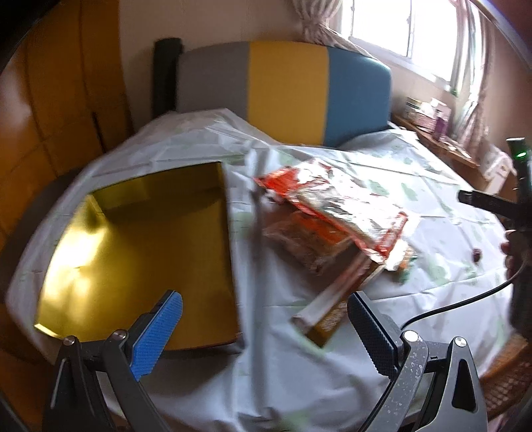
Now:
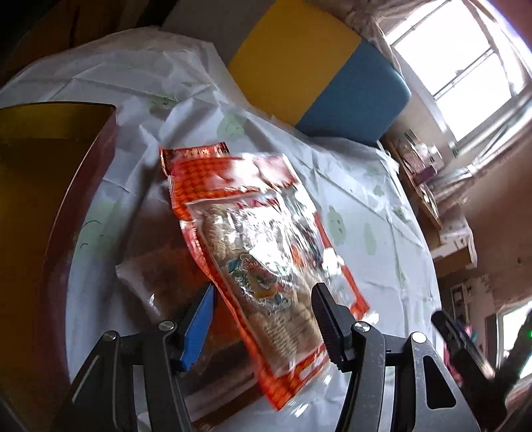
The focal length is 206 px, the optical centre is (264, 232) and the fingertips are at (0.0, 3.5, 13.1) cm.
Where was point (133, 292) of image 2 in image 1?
[279, 238]
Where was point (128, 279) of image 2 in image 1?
[273, 234]
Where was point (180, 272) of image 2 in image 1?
[299, 223]
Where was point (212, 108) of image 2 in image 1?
[268, 150]
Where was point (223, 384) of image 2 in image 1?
[345, 273]
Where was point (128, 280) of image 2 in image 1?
[273, 234]
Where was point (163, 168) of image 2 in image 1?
[262, 187]
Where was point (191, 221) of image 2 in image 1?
[295, 196]
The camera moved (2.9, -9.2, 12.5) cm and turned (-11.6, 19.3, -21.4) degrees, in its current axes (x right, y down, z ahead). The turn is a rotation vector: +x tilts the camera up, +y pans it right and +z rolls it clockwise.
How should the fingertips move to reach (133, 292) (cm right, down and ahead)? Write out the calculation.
In image 1: (279, 238)
Lens distortion: too large to triangulate
Depth by eye ~ 11.5 cm
Right of the camera ~ -8.9 cm
Down from the camera ~ 4.1 cm
From the fingertips = (right, down, depth) - fingertips = (-8.9, 4.1, 11.5) - (0.0, 3.5, 13.1) = (-8.9, 0.6, -1.6) cm
Would the fingertips close on that exact spot? no
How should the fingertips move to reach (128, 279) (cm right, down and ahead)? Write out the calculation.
In image 1: (273, 234)
Lens distortion: too large to triangulate
Depth by eye ~ 11.6 cm
Right of the camera ~ -9.3 cm
Down from the camera ~ 3.3 cm
From the fingertips = (right, down, depth) - fingertips = (-9.3, 3.3, 11.6) - (0.0, 3.5, 13.1) = (-9.3, -0.2, -1.5) cm
Would the fingertips close on that exact spot? no
